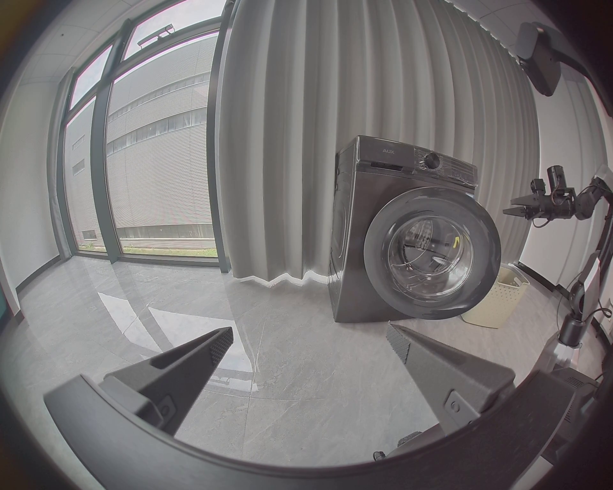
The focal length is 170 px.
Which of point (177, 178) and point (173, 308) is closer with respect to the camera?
point (173, 308)

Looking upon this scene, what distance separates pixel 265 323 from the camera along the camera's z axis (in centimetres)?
78.8

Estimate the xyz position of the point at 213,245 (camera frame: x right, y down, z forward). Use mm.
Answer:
(-788, 8, 1308)

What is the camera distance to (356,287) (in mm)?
695

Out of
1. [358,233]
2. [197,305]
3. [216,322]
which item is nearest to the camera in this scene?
[358,233]

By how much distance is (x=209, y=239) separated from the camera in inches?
50.44

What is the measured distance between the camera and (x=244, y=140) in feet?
2.599

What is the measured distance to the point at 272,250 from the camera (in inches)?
40.64

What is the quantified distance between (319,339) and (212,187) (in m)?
1.066

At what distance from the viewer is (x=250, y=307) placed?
2.910 feet

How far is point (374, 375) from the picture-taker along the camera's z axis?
52.7cm

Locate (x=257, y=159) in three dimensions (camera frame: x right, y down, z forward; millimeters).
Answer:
(-258, -462, 813)

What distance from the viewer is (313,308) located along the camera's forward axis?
0.910 metres

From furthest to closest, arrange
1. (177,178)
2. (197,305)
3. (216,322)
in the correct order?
1. (177,178)
2. (197,305)
3. (216,322)

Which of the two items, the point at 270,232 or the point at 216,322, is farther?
the point at 270,232

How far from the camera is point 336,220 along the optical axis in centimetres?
86.6

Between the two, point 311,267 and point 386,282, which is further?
point 311,267

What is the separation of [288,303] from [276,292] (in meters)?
0.133

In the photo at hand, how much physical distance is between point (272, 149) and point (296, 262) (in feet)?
2.303

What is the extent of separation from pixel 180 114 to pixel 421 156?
155.5 centimetres

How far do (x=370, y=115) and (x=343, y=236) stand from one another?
74.9 centimetres

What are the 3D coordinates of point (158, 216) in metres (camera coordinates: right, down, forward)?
(-1.317, -0.253, 1.175)

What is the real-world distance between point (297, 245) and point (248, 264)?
1.216 ft
